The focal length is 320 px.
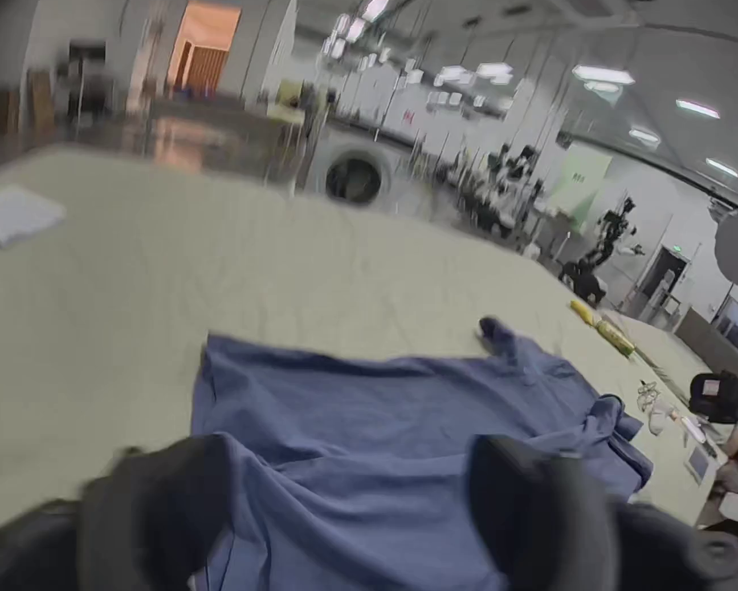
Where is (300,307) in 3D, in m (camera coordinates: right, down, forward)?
(-0.100, 0.018, 0.467)

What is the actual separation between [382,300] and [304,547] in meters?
0.427

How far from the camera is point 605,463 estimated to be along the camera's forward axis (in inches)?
14.88

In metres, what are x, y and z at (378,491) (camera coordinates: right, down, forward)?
(0.011, 0.181, 0.264)

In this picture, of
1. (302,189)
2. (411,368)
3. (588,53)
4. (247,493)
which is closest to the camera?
(247,493)

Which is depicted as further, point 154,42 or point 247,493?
point 154,42

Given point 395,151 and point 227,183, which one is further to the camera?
point 395,151

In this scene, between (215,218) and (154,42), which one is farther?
(154,42)

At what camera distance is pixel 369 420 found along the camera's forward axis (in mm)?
333

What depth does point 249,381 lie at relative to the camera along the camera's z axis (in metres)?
0.310

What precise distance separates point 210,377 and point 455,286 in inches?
23.73

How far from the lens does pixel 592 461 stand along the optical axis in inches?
14.86

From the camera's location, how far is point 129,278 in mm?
361

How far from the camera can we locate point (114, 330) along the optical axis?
11.27 inches

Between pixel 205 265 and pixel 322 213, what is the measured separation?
477 mm

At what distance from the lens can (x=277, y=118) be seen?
146.6 centimetres

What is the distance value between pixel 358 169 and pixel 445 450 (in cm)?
189.6

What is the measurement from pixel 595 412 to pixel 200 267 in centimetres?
71.5

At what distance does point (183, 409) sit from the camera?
10.14 inches

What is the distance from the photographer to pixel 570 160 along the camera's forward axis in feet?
16.253

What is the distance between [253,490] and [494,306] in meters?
0.678

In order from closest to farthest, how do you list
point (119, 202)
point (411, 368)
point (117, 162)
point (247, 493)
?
point (247, 493), point (411, 368), point (119, 202), point (117, 162)

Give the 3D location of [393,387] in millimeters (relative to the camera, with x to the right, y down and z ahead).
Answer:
(31, 115, 392)
